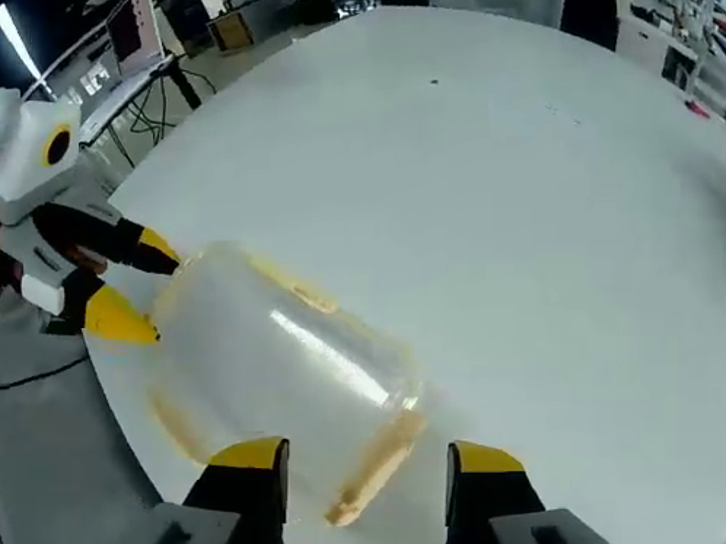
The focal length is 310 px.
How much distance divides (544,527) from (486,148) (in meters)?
0.324

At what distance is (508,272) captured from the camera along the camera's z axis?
0.708ft

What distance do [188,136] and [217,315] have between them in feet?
1.391

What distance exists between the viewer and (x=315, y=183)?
308 millimetres

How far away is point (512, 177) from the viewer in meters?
0.262

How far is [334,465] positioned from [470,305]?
14.5 cm

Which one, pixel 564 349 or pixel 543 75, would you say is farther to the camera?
pixel 543 75

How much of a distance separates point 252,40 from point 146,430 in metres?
4.929

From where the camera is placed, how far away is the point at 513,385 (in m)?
0.174

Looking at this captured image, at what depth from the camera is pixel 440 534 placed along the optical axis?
0.134 m

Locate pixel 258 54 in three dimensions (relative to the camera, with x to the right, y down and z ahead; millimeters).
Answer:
(-1267, -2718, 2956)

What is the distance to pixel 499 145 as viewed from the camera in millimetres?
289

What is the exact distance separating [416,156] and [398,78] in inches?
8.29

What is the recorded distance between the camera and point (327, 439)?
182 mm

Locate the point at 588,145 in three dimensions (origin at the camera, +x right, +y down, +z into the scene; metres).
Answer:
(0.265, -0.156, 0.270)

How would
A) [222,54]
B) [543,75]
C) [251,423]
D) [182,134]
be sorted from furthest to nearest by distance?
[222,54], [182,134], [543,75], [251,423]

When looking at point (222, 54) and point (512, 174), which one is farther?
point (222, 54)

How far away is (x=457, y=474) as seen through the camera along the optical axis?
0.078 m

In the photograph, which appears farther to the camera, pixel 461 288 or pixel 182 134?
pixel 182 134

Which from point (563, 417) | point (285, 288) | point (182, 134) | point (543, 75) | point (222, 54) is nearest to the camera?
point (563, 417)

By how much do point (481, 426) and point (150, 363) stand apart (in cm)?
29.6

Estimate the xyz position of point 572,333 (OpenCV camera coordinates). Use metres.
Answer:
(0.150, 0.041, 0.180)

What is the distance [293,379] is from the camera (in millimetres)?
208
